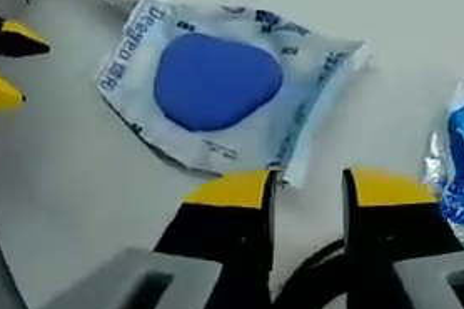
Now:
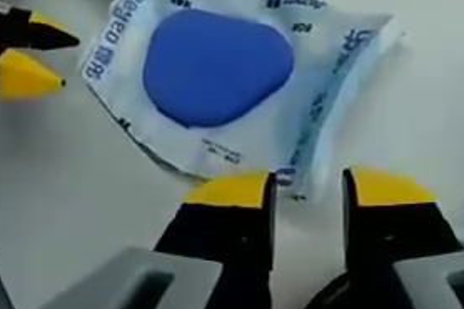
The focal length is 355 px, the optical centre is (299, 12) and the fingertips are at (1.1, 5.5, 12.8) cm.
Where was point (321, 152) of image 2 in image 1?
[301, 149]
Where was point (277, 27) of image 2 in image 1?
[269, 50]
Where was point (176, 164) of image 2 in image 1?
[181, 160]
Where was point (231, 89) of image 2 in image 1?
[228, 100]
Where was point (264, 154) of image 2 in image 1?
[256, 151]
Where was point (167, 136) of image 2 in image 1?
[174, 138]
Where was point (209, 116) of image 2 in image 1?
[210, 121]
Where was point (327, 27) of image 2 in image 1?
[312, 51]
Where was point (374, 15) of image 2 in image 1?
[350, 41]
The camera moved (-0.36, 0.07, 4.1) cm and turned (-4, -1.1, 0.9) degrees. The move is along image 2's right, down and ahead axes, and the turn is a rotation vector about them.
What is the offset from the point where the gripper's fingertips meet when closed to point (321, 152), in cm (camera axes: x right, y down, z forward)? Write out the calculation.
Same point in image 1: (301, 149)
Lens distortion: small
With the camera's turn undone = (301, 149) rotated by (4, 1.1, -0.9) degrees = (310, 121)
Parallax in y = 121 - 152 = -31 px
Pixels from centre = 121 - 12 = 109 px
Depth = (focal length * move down - pixels from centre * move ahead) / parallax = (355 * 0.07 - 109 * 4.1) / (-31) = (24.85 - 446.9) / (-31) = -422.05 / (-31) = 13.6 cm
Right of the camera ~ 0.9 cm
Down from the camera ~ 5.7 cm
From the fingertips = (right, down, depth) - fingertips = (0.9, 5.7, 13.6) - (1.1, 5.5, 12.8) = (-0.2, 0.2, 0.8) cm
Is that point where the fingertips would close? maybe
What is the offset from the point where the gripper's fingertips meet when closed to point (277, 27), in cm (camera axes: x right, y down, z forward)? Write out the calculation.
Same point in image 1: (269, 50)
Lens distortion: small
With the camera's turn undone = (269, 50) rotated by (4, 1.1, -0.9) degrees = (276, 25)
Parallax in y = 25 - 27 = -2 px, too small to triangulate
Estimated depth ~ 20.9 cm
Right of the camera = (x - centre x) * depth / focal length = (277 - 299) * 20.9 / 355 = -1.3 cm
Down from the camera = (y - centre y) * depth / focal length = (27 - 12) * 20.9 / 355 = 0.9 cm
From the fingertips = (right, down, depth) - fingertips = (-1.3, 0.9, 20.9) - (1.1, 5.5, 12.8) = (-2.4, -4.6, 8.1) cm
Is that point where the fingertips would close? no
